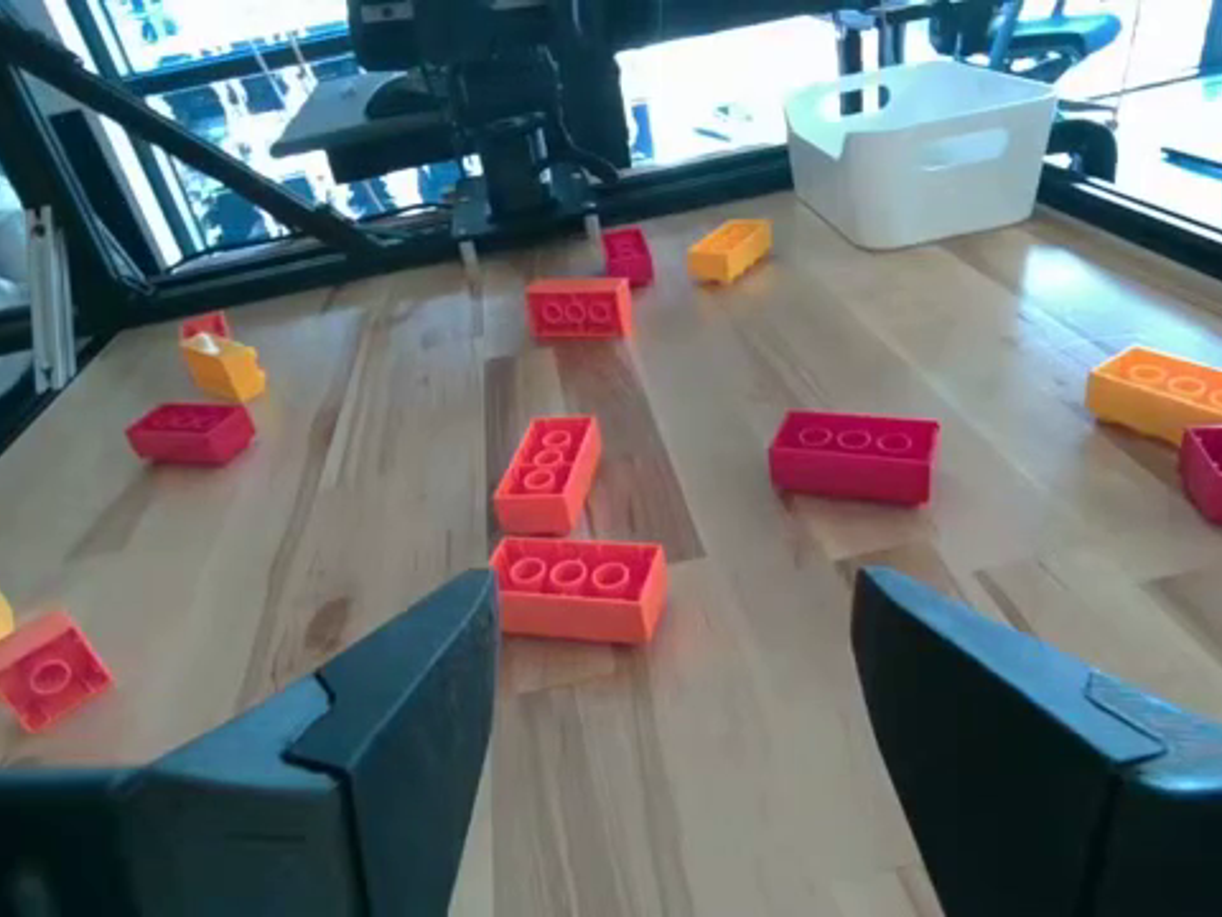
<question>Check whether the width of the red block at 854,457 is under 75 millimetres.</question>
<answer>yes</answer>
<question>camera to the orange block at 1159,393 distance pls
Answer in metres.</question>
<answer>The orange block at 1159,393 sits about 0.333 metres away.</answer>
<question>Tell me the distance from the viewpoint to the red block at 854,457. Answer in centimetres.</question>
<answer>Somewhere near 33.1 centimetres.</answer>
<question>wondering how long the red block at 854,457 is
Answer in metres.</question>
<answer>0.063 metres or so.</answer>
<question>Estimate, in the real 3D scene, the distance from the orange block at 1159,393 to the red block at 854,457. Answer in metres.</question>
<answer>Approximately 0.128 metres.</answer>
